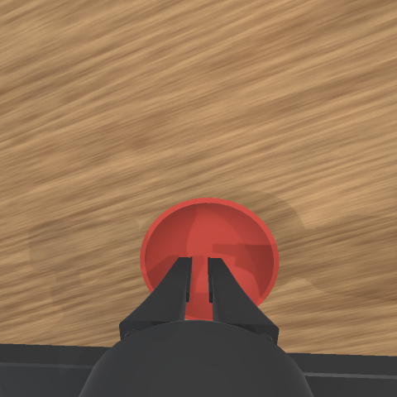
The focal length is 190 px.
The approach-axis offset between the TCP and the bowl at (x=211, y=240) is 1.9 cm.
